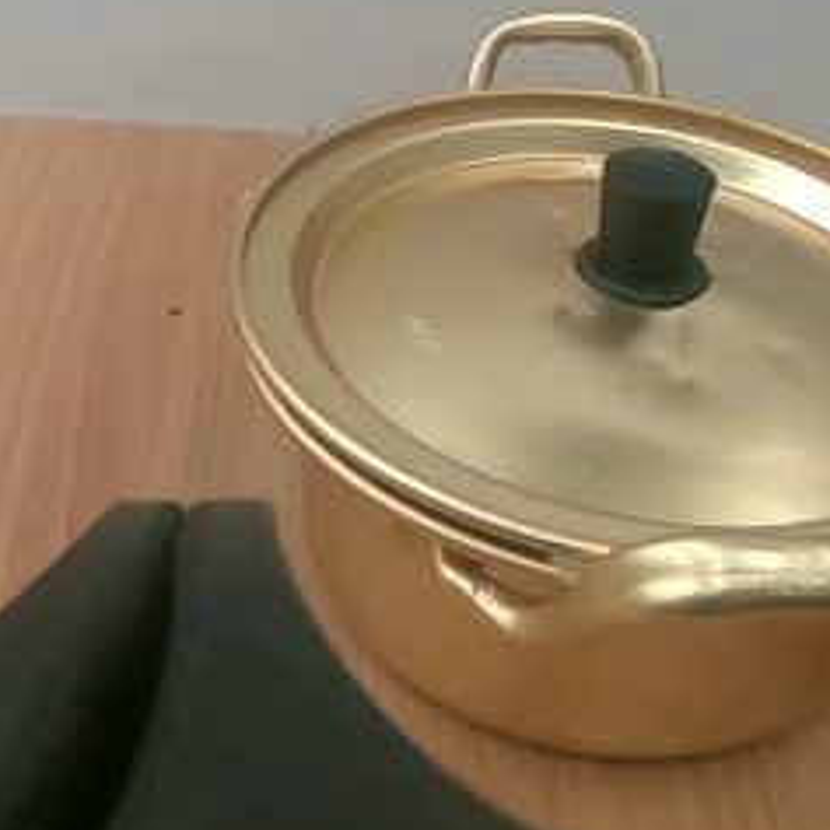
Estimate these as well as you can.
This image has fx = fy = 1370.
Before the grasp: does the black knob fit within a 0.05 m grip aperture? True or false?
true

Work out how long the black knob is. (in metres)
0.033 m

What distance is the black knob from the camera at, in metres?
0.271 m

